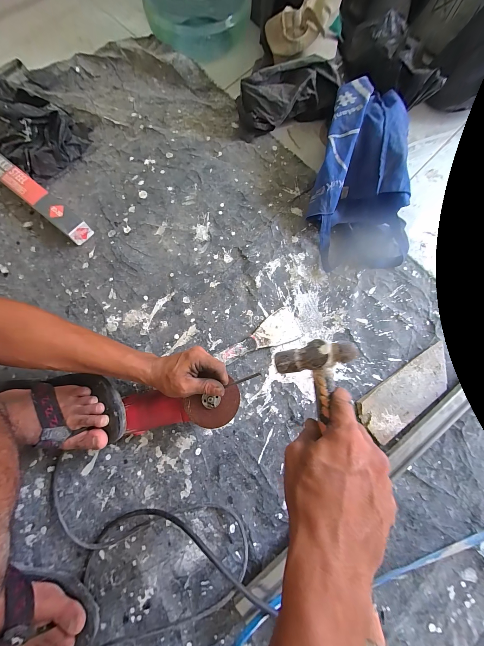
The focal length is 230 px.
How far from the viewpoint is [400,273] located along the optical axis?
498 mm

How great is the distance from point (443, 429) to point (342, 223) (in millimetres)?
433

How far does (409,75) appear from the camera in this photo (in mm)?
501

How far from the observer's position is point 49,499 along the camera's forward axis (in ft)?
1.339

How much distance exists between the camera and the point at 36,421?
0.357 m

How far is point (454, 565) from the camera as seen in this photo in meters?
0.394

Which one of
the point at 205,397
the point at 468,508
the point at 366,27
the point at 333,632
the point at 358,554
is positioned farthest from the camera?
the point at 366,27

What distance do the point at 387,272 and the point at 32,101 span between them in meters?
0.829

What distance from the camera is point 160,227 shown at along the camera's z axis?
1.687ft

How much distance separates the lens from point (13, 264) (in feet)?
1.620

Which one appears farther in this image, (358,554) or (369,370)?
(369,370)

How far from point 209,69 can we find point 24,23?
0.517 m

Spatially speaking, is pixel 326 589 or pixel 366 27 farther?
pixel 366 27

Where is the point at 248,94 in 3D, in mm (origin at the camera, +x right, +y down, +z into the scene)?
(14, -490, 496)

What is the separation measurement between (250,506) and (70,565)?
31.7 cm

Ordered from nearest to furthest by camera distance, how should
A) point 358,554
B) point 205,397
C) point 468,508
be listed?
point 358,554
point 205,397
point 468,508

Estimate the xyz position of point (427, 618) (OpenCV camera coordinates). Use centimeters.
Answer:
(30.5, 48.5, 38.0)

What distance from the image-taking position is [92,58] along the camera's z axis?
57.4 cm

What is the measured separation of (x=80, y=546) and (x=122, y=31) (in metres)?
1.185

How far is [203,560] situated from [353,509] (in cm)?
37.9

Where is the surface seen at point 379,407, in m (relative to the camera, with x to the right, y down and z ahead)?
(0.257, 0.157, 0.433)

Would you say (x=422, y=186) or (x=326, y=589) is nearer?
(x=326, y=589)

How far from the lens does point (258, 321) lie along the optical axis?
1.558 ft
